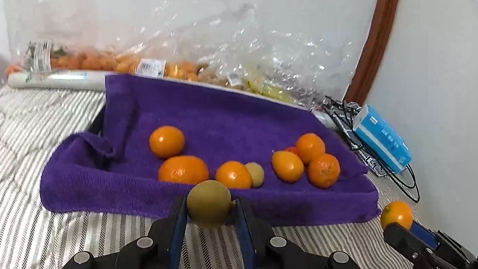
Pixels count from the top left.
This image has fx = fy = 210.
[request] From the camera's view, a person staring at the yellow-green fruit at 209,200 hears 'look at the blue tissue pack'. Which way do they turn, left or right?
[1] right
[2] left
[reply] [1] right
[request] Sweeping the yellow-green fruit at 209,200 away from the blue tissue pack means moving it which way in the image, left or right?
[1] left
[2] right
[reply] [1] left
